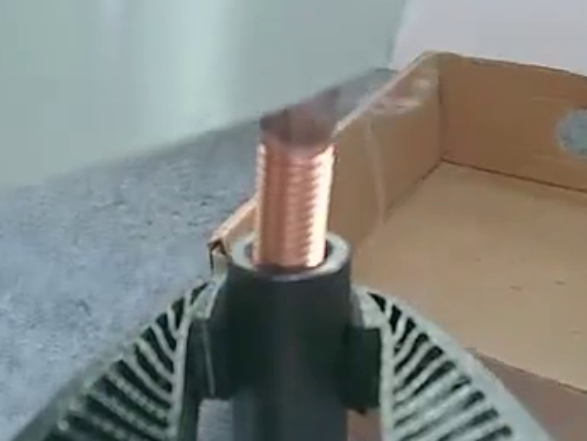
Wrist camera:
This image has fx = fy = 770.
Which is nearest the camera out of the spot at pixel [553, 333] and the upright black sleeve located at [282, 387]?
The upright black sleeve located at [282, 387]

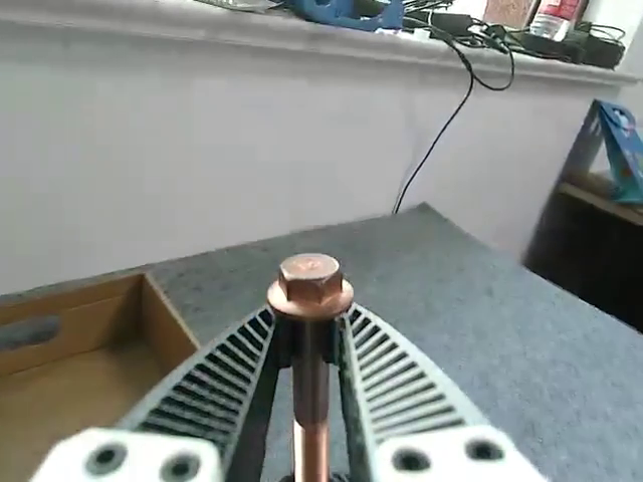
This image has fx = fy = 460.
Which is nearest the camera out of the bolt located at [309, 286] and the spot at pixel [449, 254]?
The bolt located at [309, 286]

